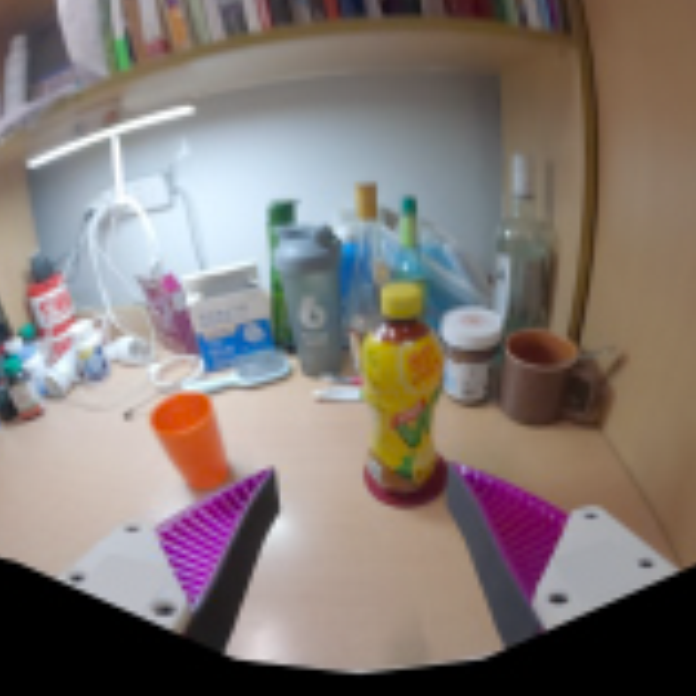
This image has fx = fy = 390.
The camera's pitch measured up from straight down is 60°.
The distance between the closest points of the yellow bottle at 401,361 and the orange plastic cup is 0.149 m.
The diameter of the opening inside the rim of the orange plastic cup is 0.067 m.
